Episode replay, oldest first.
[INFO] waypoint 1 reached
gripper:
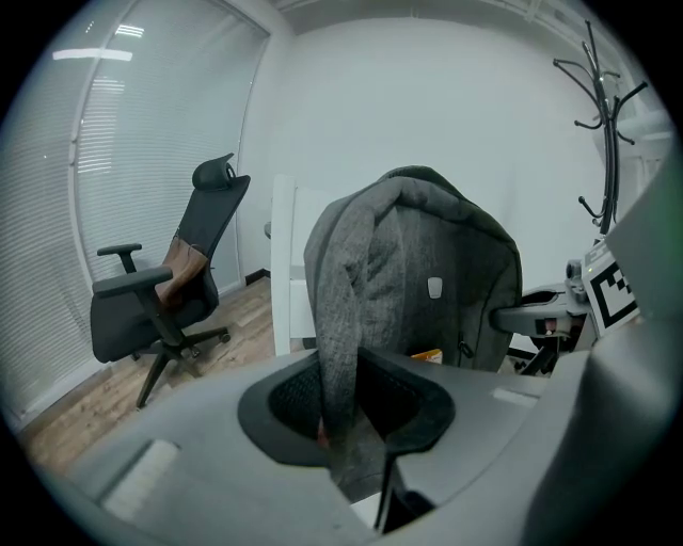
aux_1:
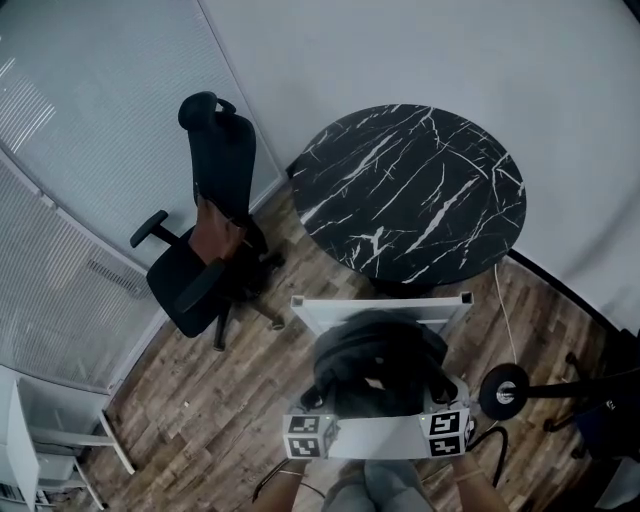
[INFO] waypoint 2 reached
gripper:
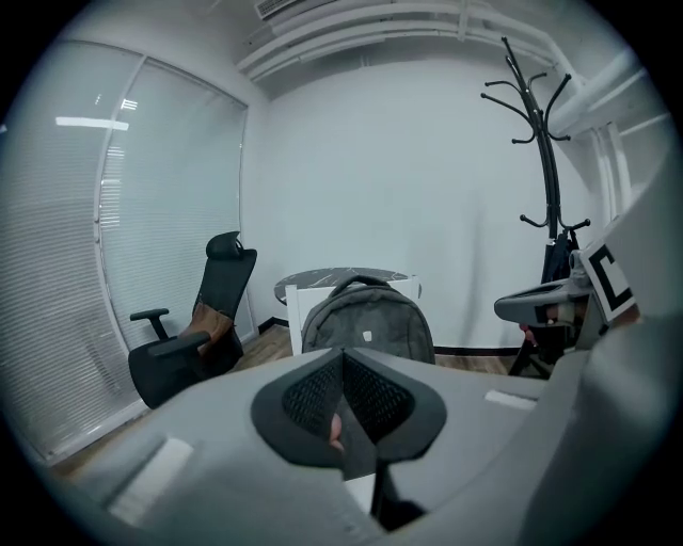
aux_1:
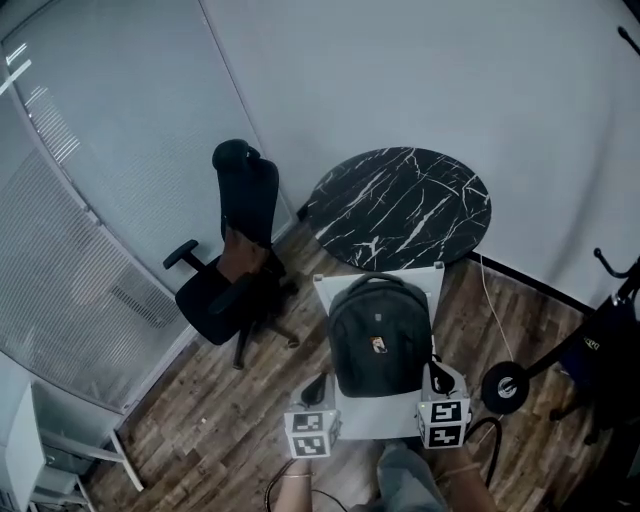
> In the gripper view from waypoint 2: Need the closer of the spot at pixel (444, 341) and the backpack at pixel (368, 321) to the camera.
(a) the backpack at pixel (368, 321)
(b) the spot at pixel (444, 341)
a
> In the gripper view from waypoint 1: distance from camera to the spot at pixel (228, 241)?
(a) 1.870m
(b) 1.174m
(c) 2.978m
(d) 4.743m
b
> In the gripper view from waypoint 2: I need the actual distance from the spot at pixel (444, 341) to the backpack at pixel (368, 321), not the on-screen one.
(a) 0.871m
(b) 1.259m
b
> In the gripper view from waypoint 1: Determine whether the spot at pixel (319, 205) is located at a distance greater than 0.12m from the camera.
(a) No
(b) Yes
b
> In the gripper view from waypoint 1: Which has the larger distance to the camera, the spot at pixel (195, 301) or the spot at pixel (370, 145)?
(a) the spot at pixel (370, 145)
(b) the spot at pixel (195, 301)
a
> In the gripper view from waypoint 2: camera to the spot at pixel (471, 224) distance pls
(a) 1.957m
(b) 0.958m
b
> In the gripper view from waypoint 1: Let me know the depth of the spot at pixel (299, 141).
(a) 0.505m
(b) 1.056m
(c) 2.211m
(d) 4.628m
b
